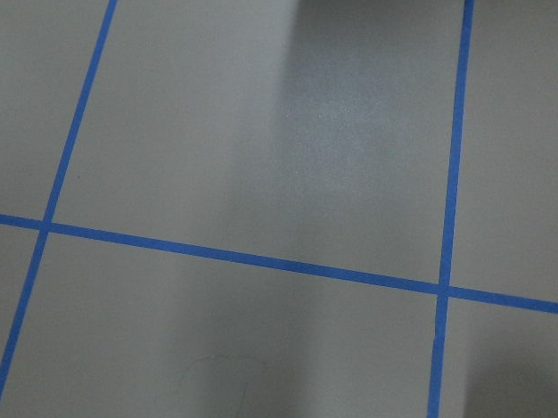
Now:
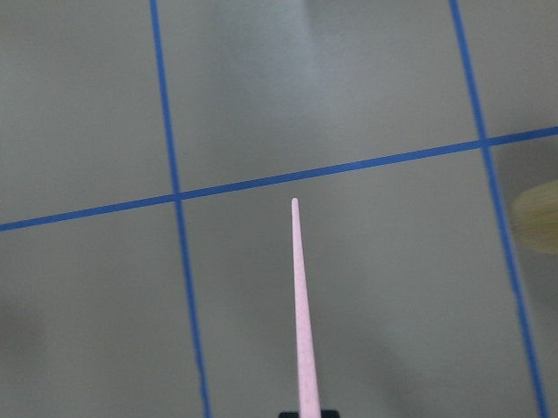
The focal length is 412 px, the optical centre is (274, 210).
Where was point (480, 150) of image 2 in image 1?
[434, 297]
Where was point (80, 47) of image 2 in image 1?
[11, 13]
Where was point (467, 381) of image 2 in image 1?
out of view
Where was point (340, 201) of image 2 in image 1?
[241, 303]
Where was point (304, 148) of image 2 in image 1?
[221, 219]
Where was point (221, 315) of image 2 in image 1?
[36, 401]
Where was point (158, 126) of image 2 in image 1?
[59, 132]
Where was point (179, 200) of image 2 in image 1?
[46, 231]
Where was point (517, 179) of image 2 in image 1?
[470, 351]
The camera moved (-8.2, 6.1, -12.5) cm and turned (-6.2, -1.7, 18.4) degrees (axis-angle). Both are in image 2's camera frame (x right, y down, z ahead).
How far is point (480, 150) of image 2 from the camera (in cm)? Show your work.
In image 1: (434, 297)
Lens distortion: small
Without the rotation = (434, 297) rotated by (6.2, 1.7, -18.4) degrees = (459, 196)
Disparity in y = 196 − 150 = 46 px
Pixels from centre = 196 − 210 = -14 px
Depth = (focal length × move down − pixels from centre × move ahead) / disparity = (412 × 6.1 − (-14) × (-12.5)) / 46 = (2513.2 − 175) / 46 = 2338.2 / 46 = 50.8 cm
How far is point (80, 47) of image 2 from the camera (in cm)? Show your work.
In image 1: (11, 13)
Lens distortion: small
Without the rotation = (11, 13) rotated by (6.2, 1.7, -18.4) degrees = (-41, 57)
Disparity in x = -41 − 80 = -121 px
Pixels from centre = -41 − 274 = -315 px
Depth = (focal length × move right − pixels from centre × move ahead) / disparity = (412 × (-8.2) − (-315) × (-12.5)) / (-121) = (-3378.4 − 3937.5) / (-121) = -7315.9 / (-121) = 60.5 cm
